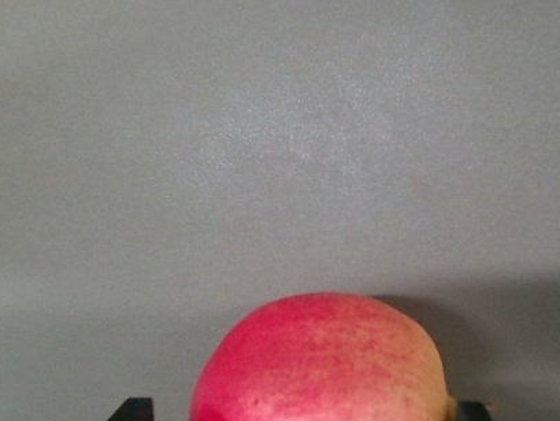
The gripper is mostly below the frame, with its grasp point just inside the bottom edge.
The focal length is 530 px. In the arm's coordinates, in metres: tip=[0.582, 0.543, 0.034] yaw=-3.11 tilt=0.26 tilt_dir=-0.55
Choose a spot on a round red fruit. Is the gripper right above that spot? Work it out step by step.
Round red fruit: at (321, 417)
Spot straight below the gripper: (309, 414)
Gap right in the picture: about 0.013 m
Gap up in the picture: about 0.012 m
Picture right, in the arm's axes = (cos(yaw), sin(yaw)) = (cos(-3.11), sin(-3.11)) = (-1.000, -0.032)
Picture up, in the arm's axes = (-sin(yaw), cos(yaw)) = (0.032, -1.000)
Move = gap right * picture right + gap up * picture up = 0.013 * (-1.000, -0.032) + 0.012 * (0.032, -1.000) = (-0.013, -0.012) m
Goal = tip + move = (0.582, 0.543) + (-0.013, -0.012) = (0.569, 0.531) m
Distance to move = sqrt((-0.013)^2 + (-0.012)^2) = 0.018 m
Lined up (within 0.02 m)? 0.018 < 0.02, so yes
